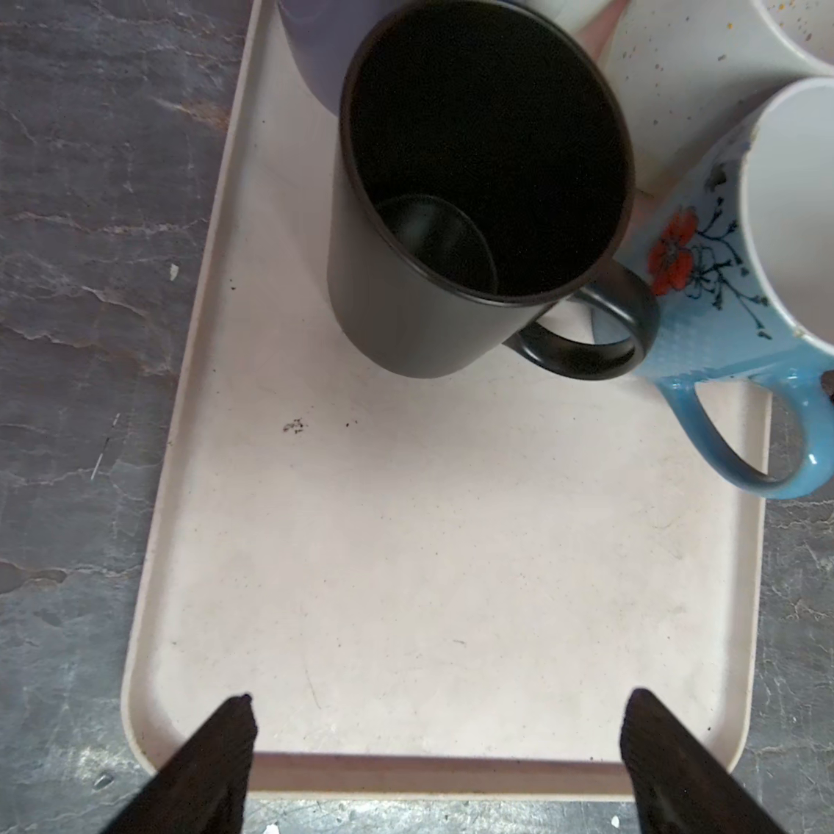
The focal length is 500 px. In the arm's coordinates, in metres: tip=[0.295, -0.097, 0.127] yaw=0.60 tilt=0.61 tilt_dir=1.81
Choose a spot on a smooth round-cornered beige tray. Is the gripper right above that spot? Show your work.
Smooth round-cornered beige tray: pixel (426, 572)
Spot straight below the gripper: (364, 598)
Error right in the image ~ 0.026 m
Error up in the image ~ 0.009 m
Image right, in the arm's axes = (cos(yaw), sin(yaw)) = (cos(0.60), sin(0.60)) = (0.825, 0.565)
Image up, in the arm's axes = (-sin(yaw), cos(yaw)) = (-0.565, 0.825)
Move = error right * image right + error up * image up = 0.026 * (0.825, 0.565) + 0.009 * (-0.565, 0.825) = (0.016, 0.022) m
Target = tip + move = (0.295, -0.097) + (0.016, 0.022) = (0.311, -0.075) m
Length of the move = sqrt(0.016**2 + 0.022**2) = 0.027 m
Lined up (within 0.02 m)? 0.027 >= 0.02, so no
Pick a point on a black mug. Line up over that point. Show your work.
Black mug: pixel (409, 328)
Spot straight below the gripper: (364, 598)
Error right in the image ~ 0.006 m
Error up in the image ~ 0.089 m
Image right, in the arm's axes = (cos(yaw), sin(yaw)) = (cos(0.60), sin(0.60)) = (0.825, 0.565)
Image up, in the arm's axes = (-sin(yaw), cos(yaw)) = (-0.565, 0.825)
Move = error right * image right + error up * image up = 0.006 * (0.825, 0.565) + 0.089 * (-0.565, 0.825) = (-0.045, 0.077) m
Target = tip + move = (0.295, -0.097) + (-0.045, 0.077) = (0.250, -0.020) m
Length of the move = sqrt((-0.045)**2 + 0.077**2) = 0.089 m
Lined up before moving (within 0.02 m)? 0.089 >= 0.02, so no
